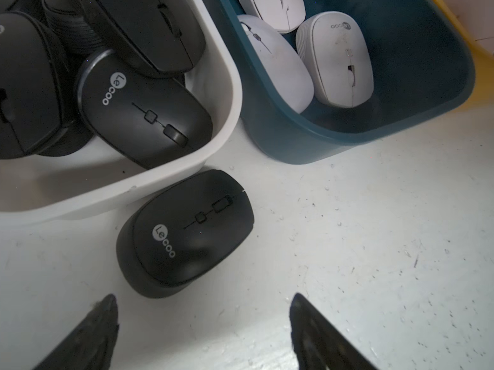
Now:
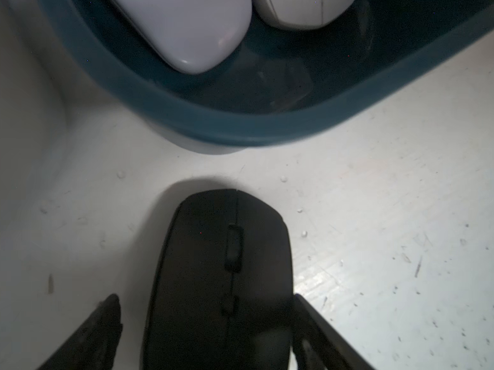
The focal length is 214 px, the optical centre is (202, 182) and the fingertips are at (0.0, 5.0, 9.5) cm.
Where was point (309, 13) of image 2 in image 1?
[344, 98]
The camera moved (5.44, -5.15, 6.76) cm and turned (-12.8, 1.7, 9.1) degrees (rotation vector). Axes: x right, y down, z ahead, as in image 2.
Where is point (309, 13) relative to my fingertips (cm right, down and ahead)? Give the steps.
Match in image 1: (344, 98)
Lens distortion: small
Without the rotation = (344, 98) rotated by (12.8, -1.7, -9.1) degrees = (333, 14)
Disparity in x = 333 - 309 = 24 px
Pixels from centre = 333 - 202 = 131 px
Depth = (focal length · move right - pixels from centre · move ahead) / disparity = (214 · 5.44 - 131 · 6.76) / 24 = (1164.16 - 885.56) / 24 = 278.6 / 24 = 11.6 cm
Right of the camera ≈ 5.8 cm
Down from the camera ≈ -8.5 cm
From the fingertips = (right, down, depth) - fingertips = (5.8, -8.5, 11.6) - (0.0, 5.0, 9.5) = (5.8, -13.5, 2.1) cm
If I closed now, would that point be between the fingertips? no
